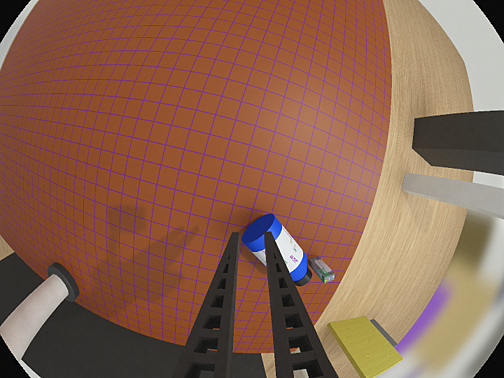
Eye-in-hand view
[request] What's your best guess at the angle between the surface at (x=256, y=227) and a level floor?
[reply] 90°.
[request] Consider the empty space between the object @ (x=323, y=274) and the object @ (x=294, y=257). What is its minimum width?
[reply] 7 mm.
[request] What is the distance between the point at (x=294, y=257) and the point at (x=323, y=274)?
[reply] 57 mm.
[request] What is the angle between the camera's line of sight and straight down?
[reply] 12°.
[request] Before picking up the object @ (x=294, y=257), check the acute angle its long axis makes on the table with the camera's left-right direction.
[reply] 51°.
